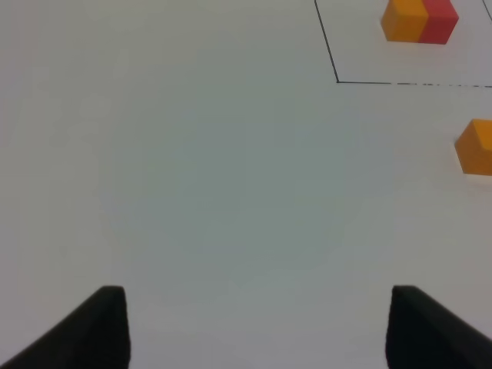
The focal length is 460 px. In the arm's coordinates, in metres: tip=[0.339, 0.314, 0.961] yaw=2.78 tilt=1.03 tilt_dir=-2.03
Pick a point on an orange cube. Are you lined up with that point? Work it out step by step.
Orange cube: at (477, 145)
Going straight down, the gripper lands: below the image
Gap right in the image ~ 0.250 m
Gap up in the image ~ 0.245 m
Image right, in the arm's axes = (cos(yaw), sin(yaw)) = (cos(2.78), sin(2.78)) = (-0.935, 0.354)
Image up, in the arm's axes = (-sin(yaw), cos(yaw)) = (-0.354, -0.935)
Move = gap right * image right + gap up * image up = 0.250 * (-0.935, 0.354) + 0.245 * (-0.354, -0.935) = (-0.320, -0.141) m
Goal = tip + move = (0.339, 0.314) + (-0.320, -0.141) = (0.019, 0.173) m
Length of the move = sqrt((-0.320)**2 + (-0.141)**2) = 0.350 m
Lined up (within 0.02 m)? 0.350 >= 0.02, so no
